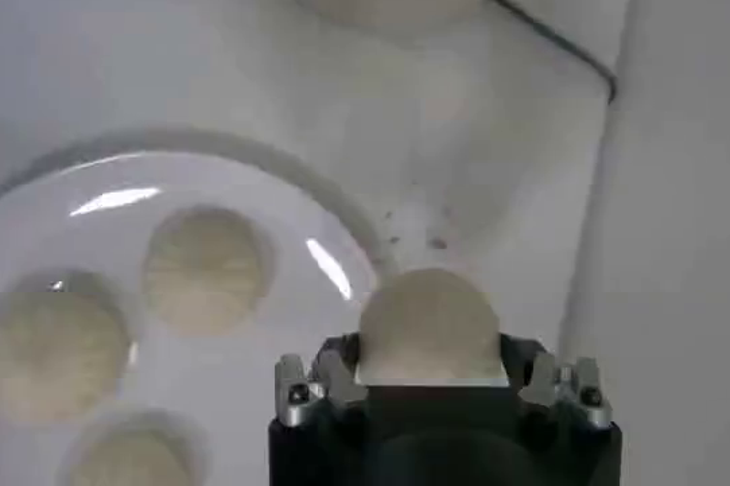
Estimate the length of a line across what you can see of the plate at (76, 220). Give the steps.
Physical size ≈ 19.9 cm
Opposite edges: (175, 152), (175, 431)
Apparent size = 431 − 152 = 279 px
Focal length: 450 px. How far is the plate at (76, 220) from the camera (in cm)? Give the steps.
Depth = focal length × physical size ÷ apparent size = 450 × 19.9 ÷ 279 = 32.1 cm
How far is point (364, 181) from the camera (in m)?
0.372
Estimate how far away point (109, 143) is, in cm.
31.2
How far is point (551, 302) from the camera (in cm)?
42.8
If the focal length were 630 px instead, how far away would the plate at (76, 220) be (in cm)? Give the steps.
Depth = focal length × physical size ÷ apparent size = 630 × 19.9 ÷ 279 = 44.9 cm
